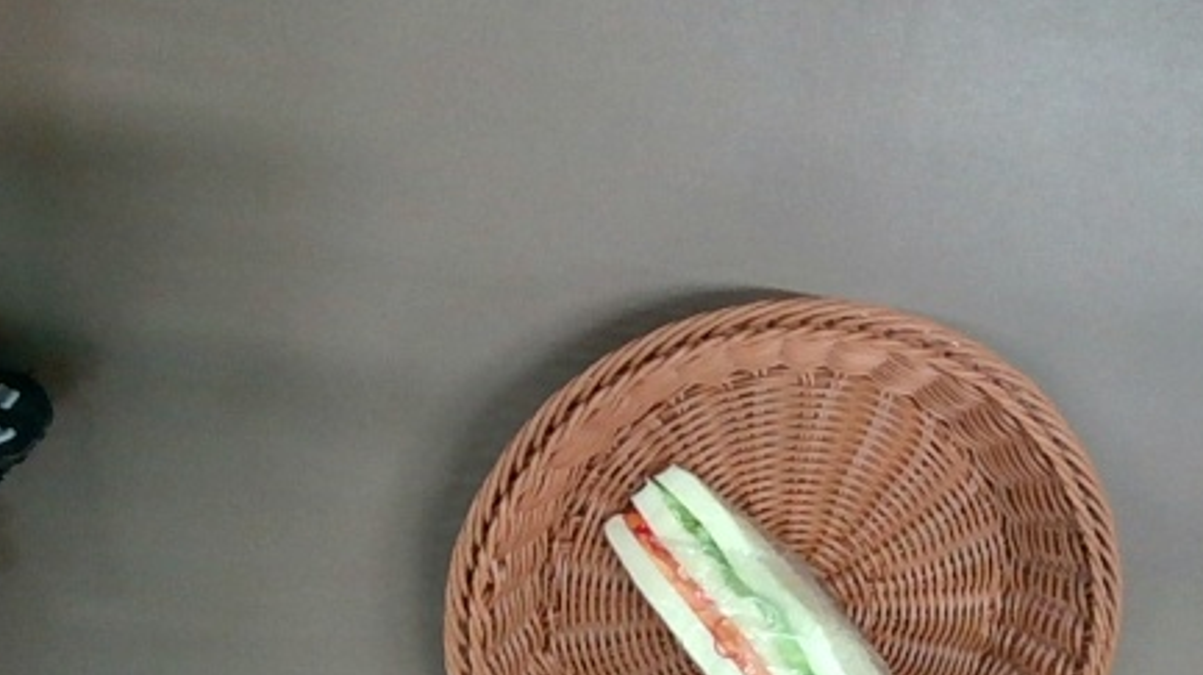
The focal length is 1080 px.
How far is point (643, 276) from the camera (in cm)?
46.6
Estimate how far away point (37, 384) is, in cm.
43.4
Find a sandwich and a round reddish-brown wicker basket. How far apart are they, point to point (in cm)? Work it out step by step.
Sandwich: at (787, 665), depth ≈ 40.9 cm
Round reddish-brown wicker basket: at (873, 437), depth ≈ 48.4 cm
Offset across the image ≈ 9.4 cm
Depth offset = 48.4 − 40.9 = 7.5 cm
Straight-line distance = √(offset across the image² + depth offset²) = √(9.4² + 7.5²) = 12.0 cm
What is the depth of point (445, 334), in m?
0.464
